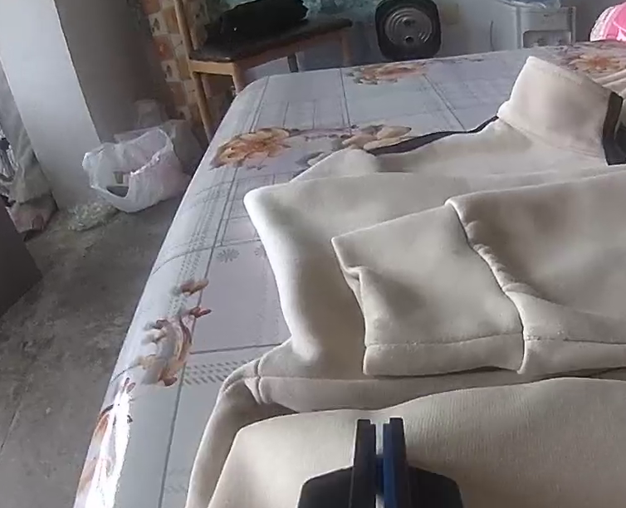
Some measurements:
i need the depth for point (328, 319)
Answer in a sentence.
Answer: The camera's distance to point (328, 319) comes out to 0.211 metres.
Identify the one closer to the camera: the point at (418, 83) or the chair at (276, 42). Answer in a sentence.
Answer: Depth-wise, of the point at (418, 83) and the chair at (276, 42), the nearer is the point at (418, 83).
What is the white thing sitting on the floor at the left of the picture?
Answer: a plastic bag
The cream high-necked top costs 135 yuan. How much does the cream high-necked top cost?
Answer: 135 yuan
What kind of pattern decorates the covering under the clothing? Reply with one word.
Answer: floral
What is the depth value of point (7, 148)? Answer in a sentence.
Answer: Looking through the camera, point (7, 148) is about 1.638 metres away.
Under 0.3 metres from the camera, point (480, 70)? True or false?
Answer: false
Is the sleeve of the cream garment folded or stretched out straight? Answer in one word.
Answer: folded
